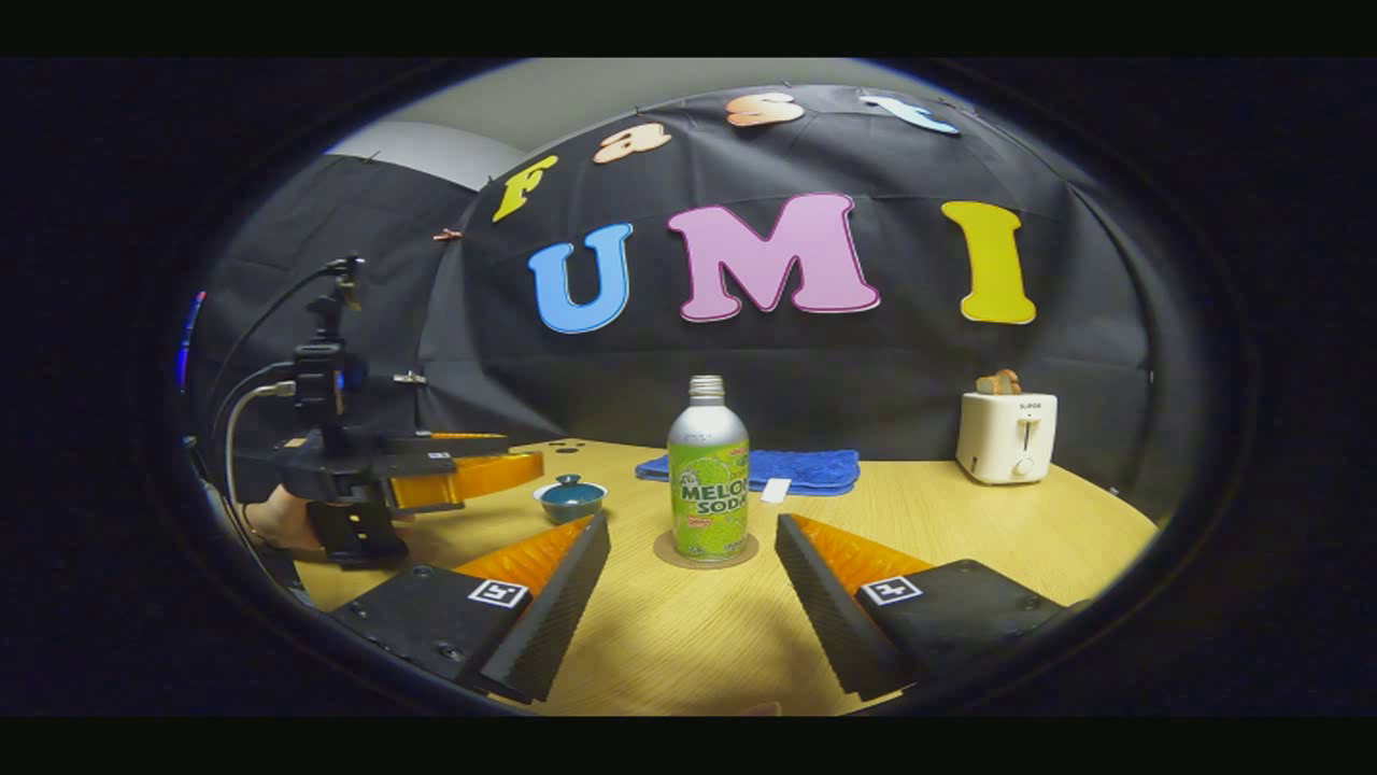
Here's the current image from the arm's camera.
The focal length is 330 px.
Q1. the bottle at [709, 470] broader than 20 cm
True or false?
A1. False.

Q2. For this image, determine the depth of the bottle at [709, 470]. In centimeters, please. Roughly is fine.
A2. 24 cm.

